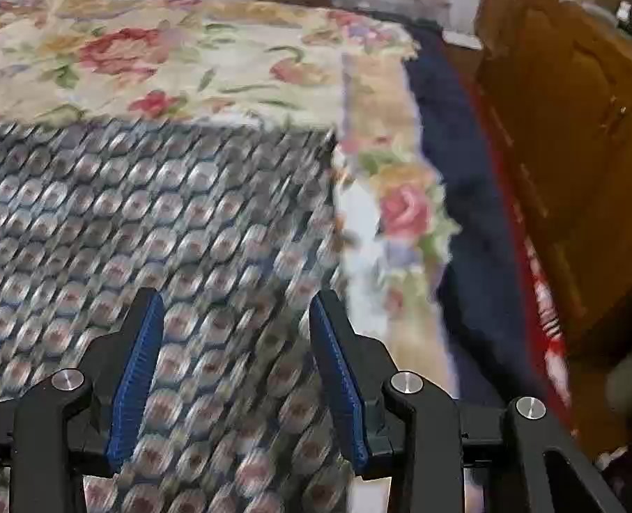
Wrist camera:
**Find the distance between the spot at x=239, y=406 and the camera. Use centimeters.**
It's about 18.2 cm away.

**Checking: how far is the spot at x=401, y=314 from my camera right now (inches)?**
The camera is 22.0 in from the spot at x=401, y=314.

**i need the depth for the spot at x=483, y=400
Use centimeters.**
I'd estimate 49.7 cm.

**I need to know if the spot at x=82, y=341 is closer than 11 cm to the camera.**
no

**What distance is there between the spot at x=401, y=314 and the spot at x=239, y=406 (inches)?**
Roughly 16.0 in.

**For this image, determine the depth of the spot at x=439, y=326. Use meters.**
That's 0.559 m.

